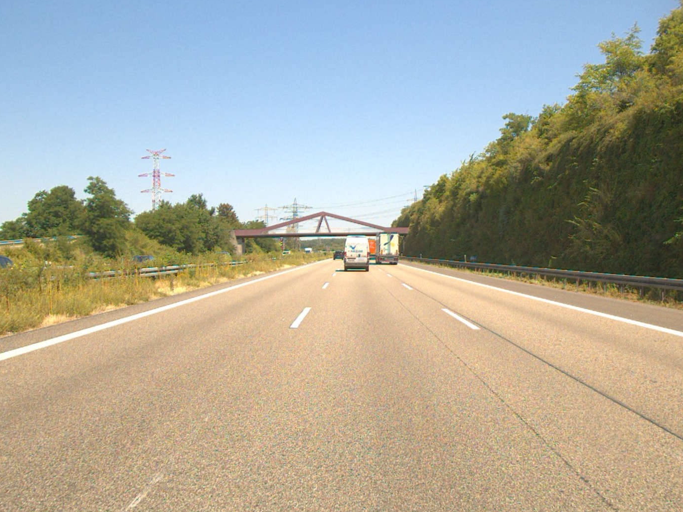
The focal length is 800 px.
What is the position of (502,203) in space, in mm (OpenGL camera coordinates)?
(14298, 4385, -70501)

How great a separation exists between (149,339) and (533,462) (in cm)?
943

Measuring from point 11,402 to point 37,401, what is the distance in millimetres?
243

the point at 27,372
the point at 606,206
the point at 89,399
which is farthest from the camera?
the point at 606,206

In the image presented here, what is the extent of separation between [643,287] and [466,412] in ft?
86.7

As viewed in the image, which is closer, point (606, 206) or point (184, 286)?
point (184, 286)

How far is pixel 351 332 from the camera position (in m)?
15.3

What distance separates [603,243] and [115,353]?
3180cm

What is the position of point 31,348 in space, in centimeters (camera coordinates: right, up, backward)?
(-475, -136, -1253)

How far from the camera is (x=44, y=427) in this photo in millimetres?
7031

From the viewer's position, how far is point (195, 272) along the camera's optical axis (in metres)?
37.1

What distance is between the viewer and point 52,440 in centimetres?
657

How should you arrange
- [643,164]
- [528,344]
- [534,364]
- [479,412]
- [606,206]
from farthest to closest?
[606,206], [643,164], [528,344], [534,364], [479,412]

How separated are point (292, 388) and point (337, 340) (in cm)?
485

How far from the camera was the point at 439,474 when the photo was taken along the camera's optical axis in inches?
219

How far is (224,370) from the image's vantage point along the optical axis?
406 inches

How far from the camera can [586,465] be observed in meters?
5.70

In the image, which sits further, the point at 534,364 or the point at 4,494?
the point at 534,364

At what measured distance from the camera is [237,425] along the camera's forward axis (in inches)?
278

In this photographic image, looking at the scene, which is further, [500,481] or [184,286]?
[184,286]

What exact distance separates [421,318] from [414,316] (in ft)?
2.83

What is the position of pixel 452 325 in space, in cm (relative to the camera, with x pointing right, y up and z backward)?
(236, -140, -1695)

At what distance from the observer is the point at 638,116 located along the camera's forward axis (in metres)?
38.5
